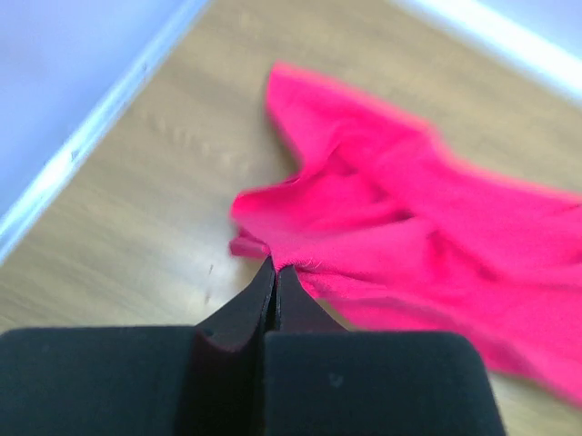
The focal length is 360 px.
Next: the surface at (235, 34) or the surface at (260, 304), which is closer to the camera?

surface at (260, 304)

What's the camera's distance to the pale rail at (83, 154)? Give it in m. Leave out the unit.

0.350

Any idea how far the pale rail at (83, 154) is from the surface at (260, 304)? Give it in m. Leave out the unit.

0.337

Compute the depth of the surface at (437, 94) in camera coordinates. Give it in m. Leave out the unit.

0.440

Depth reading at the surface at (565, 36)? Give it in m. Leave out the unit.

0.440

